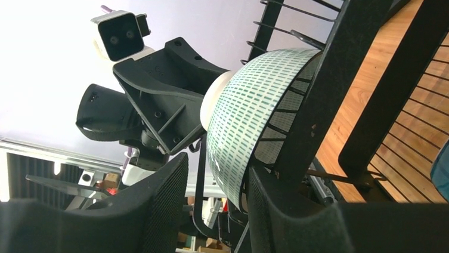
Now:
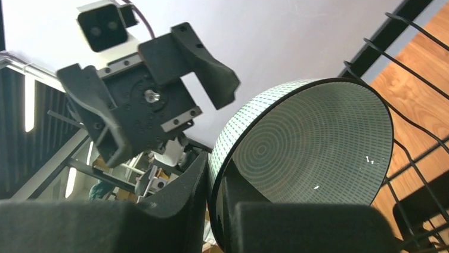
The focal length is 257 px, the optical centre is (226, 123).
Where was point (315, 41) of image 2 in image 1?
hidden
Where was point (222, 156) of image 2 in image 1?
moved
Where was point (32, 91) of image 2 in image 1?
[6, 184]
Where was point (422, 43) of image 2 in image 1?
hidden
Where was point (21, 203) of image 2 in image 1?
on the gripper
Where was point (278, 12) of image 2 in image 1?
[219, 43]
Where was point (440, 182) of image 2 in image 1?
[362, 124]
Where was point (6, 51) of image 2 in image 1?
out of view
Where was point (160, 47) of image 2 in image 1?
moved
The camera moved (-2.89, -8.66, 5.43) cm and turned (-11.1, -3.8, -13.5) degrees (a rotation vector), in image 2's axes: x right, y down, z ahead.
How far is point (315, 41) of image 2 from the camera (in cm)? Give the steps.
Match in image 1: hidden, so can't triangulate
Estimated depth ~ 63.3 cm
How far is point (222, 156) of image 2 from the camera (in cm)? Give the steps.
Match in image 1: it moved, so can't triangulate
Estimated depth ~ 10.8 cm
